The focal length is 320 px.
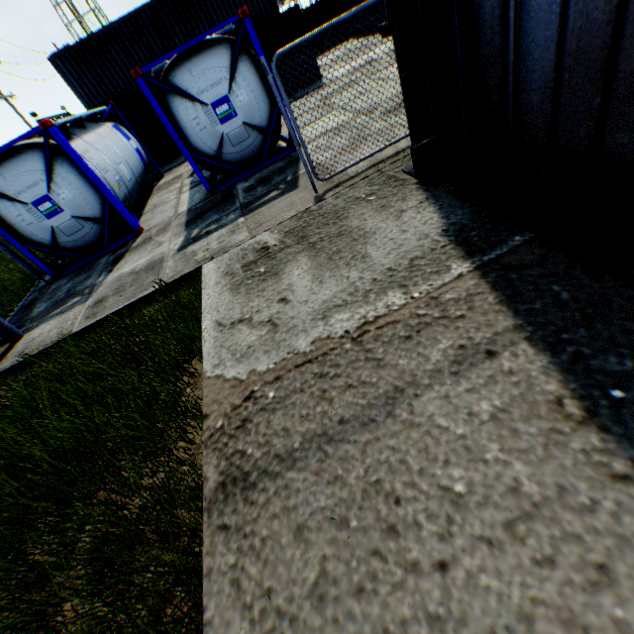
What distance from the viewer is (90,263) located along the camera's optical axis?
9.00 meters

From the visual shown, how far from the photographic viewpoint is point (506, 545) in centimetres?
137

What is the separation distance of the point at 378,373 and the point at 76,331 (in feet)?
20.7

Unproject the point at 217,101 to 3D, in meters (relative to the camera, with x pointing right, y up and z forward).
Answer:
(-2.47, 5.35, 7.87)

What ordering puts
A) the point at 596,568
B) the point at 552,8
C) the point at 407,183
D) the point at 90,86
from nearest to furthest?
the point at 596,568 → the point at 552,8 → the point at 407,183 → the point at 90,86

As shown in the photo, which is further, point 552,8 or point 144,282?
point 144,282

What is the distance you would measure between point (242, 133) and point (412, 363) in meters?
8.55

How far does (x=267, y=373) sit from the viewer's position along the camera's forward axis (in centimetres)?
262

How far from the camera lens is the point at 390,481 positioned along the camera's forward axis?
5.63 feet

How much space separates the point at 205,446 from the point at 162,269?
5143 millimetres

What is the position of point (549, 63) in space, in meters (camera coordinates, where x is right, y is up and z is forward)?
(1.60, 1.75, 2.19)

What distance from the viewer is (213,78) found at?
7.63 meters

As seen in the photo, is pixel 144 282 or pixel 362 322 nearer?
pixel 362 322

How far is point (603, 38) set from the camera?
183cm

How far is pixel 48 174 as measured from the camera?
780 cm

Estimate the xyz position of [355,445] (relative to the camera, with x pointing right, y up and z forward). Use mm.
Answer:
(232, -781, 1929)

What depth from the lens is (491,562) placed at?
135 cm

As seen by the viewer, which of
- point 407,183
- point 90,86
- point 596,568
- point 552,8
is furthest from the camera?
point 90,86

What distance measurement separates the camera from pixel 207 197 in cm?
904

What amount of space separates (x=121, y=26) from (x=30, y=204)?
15234 millimetres

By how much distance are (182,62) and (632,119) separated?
29.1 ft

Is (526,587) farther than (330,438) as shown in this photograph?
No

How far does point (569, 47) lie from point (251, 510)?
3.51 meters
